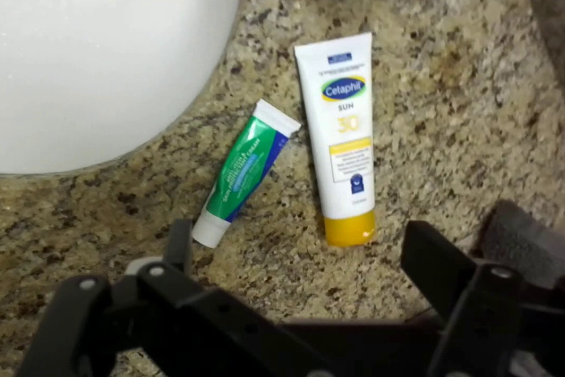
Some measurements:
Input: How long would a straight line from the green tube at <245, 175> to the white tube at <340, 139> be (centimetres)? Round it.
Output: Around 8cm, point to point.
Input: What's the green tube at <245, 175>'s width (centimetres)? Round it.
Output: Best guess: 3cm.
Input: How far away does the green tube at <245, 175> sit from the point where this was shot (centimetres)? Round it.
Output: About 29cm from the camera.
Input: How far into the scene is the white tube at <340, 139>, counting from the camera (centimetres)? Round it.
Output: Roughly 29cm.
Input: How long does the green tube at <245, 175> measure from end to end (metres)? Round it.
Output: 0.12m, roughly.
